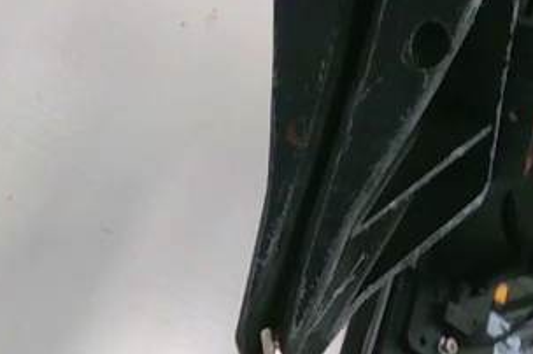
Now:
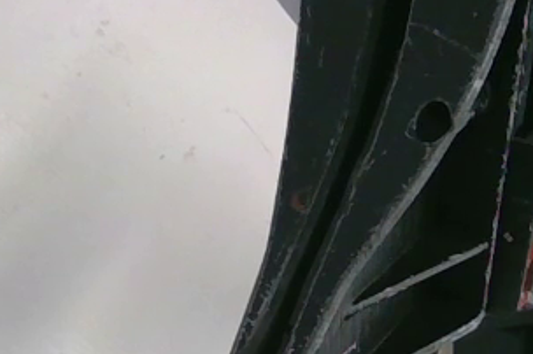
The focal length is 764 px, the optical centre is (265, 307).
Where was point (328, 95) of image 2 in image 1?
moved
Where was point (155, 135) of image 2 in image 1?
[172, 4]
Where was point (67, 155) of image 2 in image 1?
[82, 37]
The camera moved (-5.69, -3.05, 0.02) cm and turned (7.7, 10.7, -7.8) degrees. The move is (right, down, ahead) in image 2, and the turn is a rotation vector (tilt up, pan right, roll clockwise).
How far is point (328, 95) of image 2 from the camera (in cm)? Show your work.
In image 1: it moved, so can't triangulate
Depth by eye ≈ 16.6 cm
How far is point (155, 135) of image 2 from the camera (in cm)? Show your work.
In image 1: (172, 4)
Lens distortion: small
Corrected for the turn = (172, 4) rotated by (-7.7, -10.7, 7.8) degrees = (66, 90)
Parallax in x = 66 - 155 = -89 px
Pixels from centre = 66 - 265 = -199 px
Depth = (focal length · move right - pixels from centre · move ahead) / parallax = (764 · (-5.69) - (-199) · 0.02) / (-89) = (-4347.16 - (-3.98)) / (-89) = -4343.18 / (-89) = 48.8 cm
